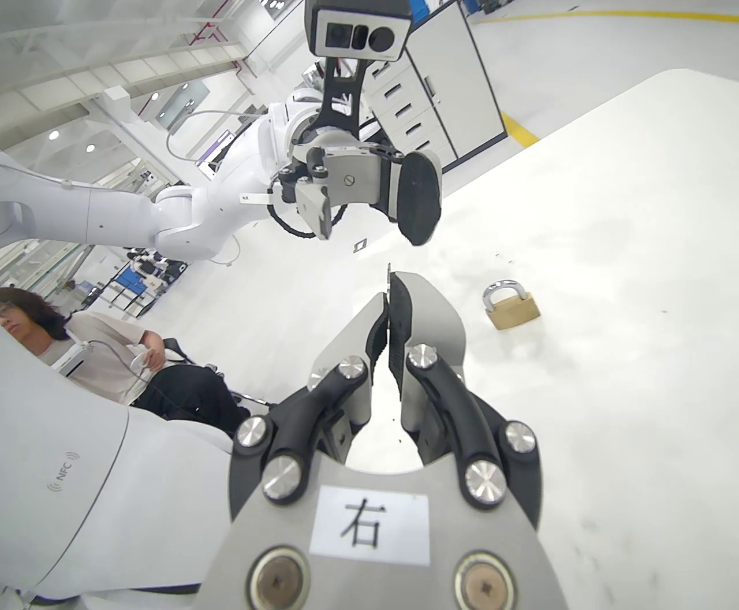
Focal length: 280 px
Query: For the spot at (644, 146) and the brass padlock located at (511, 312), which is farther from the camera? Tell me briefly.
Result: The more distant is the spot at (644, 146).
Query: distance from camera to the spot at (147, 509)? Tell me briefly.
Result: 27.1 centimetres from the camera.
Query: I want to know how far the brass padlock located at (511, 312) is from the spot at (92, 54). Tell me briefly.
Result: 654.4 centimetres or so.
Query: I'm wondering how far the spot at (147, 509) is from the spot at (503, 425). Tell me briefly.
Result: Somewhere around 40.1 centimetres.
